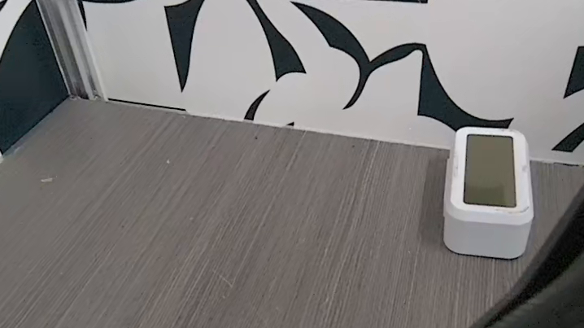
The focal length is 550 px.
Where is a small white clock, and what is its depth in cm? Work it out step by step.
Pixel: (488, 204)
Endpoints: (445, 190), (531, 195)
Size in the image = √((531 − 445)² + (195 − 190)²) = 86 px
Physical size ≈ 7.6 cm
Depth = focal length × physical size ÷ size in the image = 550 × 7.6 ÷ 86 = 48.6 cm
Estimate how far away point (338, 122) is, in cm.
72.6
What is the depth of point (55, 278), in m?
0.494
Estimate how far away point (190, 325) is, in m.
0.453
